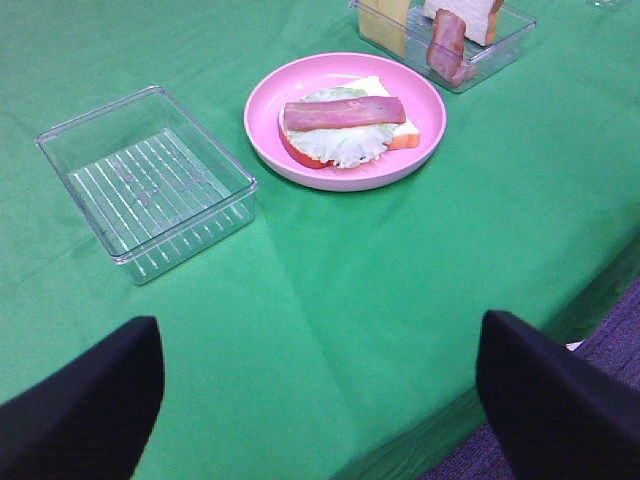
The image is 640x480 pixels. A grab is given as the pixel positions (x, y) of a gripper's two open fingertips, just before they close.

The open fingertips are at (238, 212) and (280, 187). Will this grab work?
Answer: No

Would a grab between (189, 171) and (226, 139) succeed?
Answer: Yes

